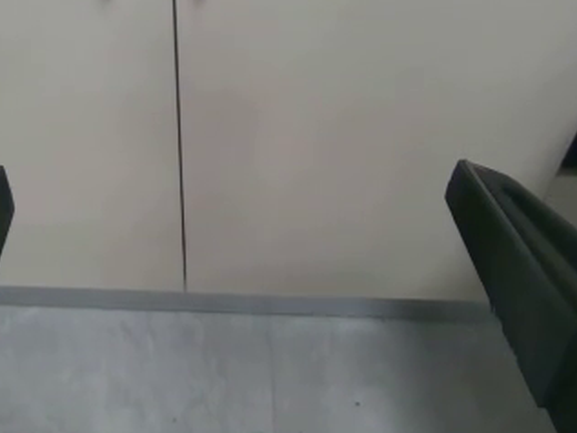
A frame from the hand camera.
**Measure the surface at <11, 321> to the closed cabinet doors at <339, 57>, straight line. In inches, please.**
24.3

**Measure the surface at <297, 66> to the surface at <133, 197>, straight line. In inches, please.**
9.7

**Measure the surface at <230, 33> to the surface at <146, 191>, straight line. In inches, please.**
8.6

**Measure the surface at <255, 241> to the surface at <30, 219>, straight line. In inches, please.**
11.0

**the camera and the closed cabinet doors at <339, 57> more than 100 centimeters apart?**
No.

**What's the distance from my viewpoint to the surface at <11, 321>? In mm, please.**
847

